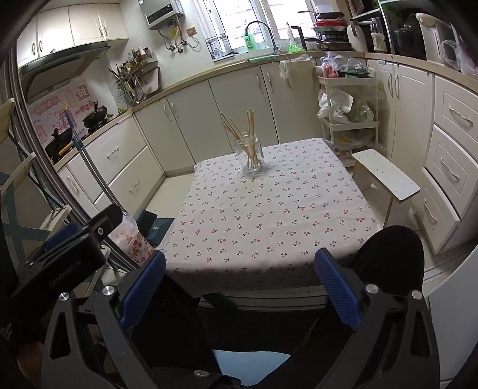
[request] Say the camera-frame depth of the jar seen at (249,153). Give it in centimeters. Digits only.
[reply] 56.7
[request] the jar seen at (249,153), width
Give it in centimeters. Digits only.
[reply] 8.3
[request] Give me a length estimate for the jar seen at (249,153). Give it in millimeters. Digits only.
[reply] 138
